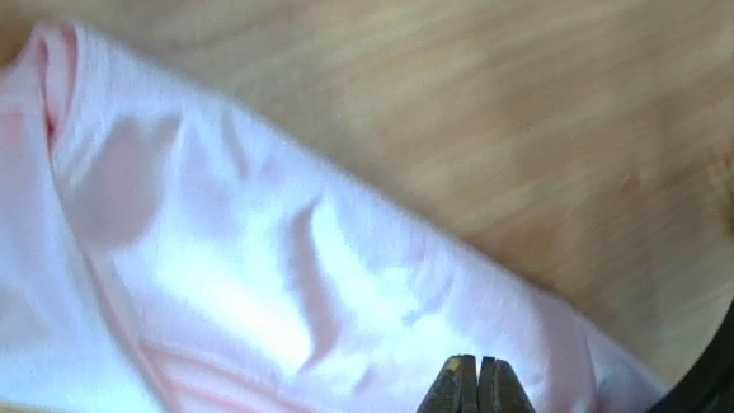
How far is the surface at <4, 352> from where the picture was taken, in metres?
roughly 0.19 metres
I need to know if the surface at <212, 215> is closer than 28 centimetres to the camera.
yes
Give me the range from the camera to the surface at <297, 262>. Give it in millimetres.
roughly 217 millimetres
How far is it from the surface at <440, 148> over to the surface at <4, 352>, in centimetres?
roughly 12 centimetres
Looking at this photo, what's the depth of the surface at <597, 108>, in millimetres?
roughly 268 millimetres
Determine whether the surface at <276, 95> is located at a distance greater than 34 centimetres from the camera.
no
